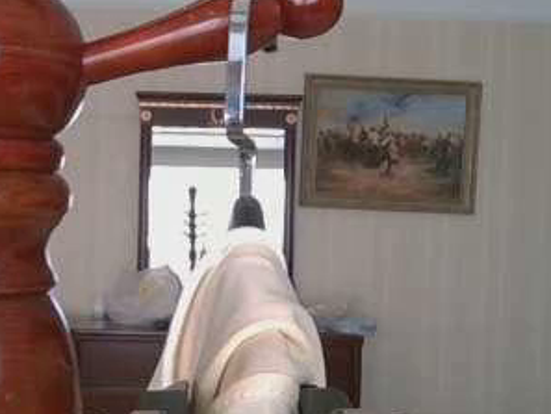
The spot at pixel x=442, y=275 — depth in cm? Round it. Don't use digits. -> Three hundred fifty-one centimetres.
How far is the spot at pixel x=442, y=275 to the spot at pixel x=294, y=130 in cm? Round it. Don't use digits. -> Ninety-seven centimetres.
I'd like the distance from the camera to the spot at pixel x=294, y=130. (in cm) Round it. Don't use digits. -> Three hundred forty-one centimetres.
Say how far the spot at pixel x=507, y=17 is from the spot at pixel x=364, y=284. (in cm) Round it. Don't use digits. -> One hundred forty-three centimetres.
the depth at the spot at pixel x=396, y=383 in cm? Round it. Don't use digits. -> Three hundred forty-six centimetres.
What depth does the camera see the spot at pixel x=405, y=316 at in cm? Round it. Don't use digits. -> Three hundred forty-eight centimetres.
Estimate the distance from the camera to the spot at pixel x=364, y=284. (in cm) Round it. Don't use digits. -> Three hundred forty-seven centimetres.
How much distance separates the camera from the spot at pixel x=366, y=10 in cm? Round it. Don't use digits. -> Three hundred fifty-two centimetres.
